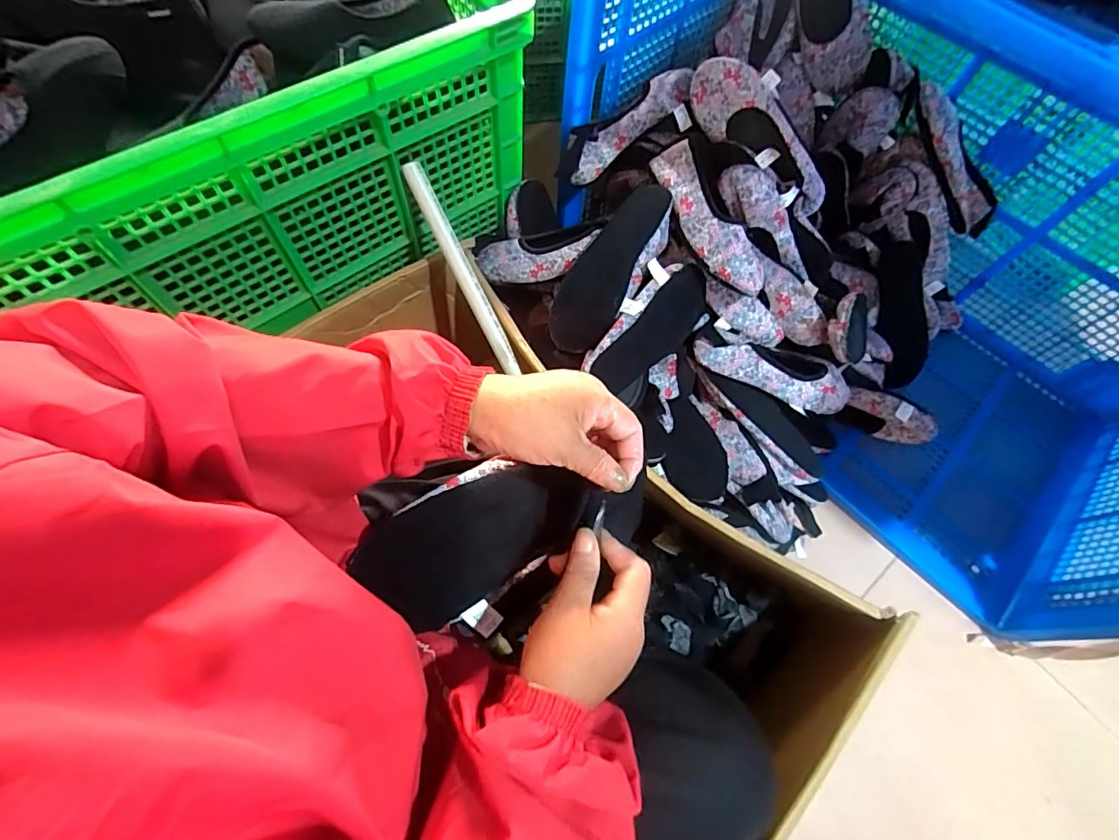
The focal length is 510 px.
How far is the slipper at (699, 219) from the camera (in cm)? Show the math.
Edge pixels: (663, 153), (755, 297)
Real span across the line of sight ~ 23.4 cm
Span in pixels = sqrt((755 - 663)**2 + (297 - 153)**2) = 171 px
Depth = focal length * real span / span in pixels = 510 * 23.4 / 171 = 69.8 cm
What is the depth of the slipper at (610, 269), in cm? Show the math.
Edge pixels: (668, 191), (556, 347)
Real span across the line of sight ~ 25.9 cm
Span in pixels = sqrt((668 - 556)**2 + (347 - 191)**2) = 192 px
Depth = focal length * real span / span in pixels = 510 * 25.9 / 192 = 68.8 cm
